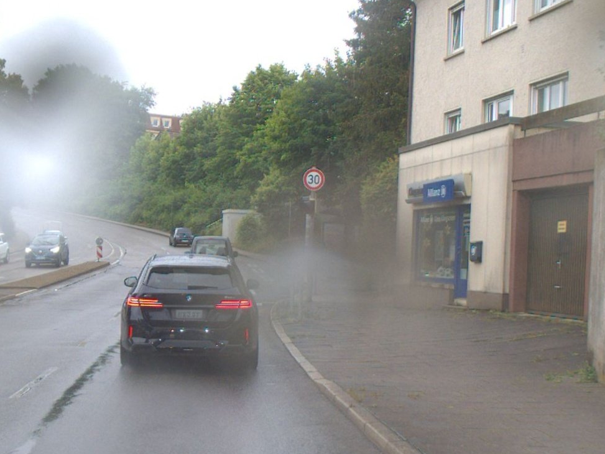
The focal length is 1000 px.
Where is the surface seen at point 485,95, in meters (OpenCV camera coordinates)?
(4.68, -3.21, 26.56)

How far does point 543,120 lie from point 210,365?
9.94 meters

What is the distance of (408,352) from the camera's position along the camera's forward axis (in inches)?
594

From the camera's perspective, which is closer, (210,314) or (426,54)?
(210,314)

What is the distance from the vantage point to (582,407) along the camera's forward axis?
980 centimetres

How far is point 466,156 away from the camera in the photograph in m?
22.5

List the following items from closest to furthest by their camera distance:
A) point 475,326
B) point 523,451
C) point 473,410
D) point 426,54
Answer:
point 523,451 < point 473,410 < point 475,326 < point 426,54

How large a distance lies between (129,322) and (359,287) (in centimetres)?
2244

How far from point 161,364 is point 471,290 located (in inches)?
432

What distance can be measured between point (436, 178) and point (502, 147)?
2.74m

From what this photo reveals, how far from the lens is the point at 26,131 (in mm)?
77429

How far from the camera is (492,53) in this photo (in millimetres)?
26174

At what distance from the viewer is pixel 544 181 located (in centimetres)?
1939

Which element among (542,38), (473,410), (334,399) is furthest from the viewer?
(542,38)

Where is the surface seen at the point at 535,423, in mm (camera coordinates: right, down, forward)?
(1943, 1572, 8629)

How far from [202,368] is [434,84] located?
19.0 m

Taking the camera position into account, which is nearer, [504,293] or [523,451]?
[523,451]

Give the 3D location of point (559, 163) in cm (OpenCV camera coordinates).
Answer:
(465, -110, 1886)

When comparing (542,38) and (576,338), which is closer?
(576,338)

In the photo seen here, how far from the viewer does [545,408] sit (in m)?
9.60

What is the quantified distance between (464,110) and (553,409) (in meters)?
19.0

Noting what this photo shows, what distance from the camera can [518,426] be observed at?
28.0 feet

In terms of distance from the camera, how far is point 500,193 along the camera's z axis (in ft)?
68.2
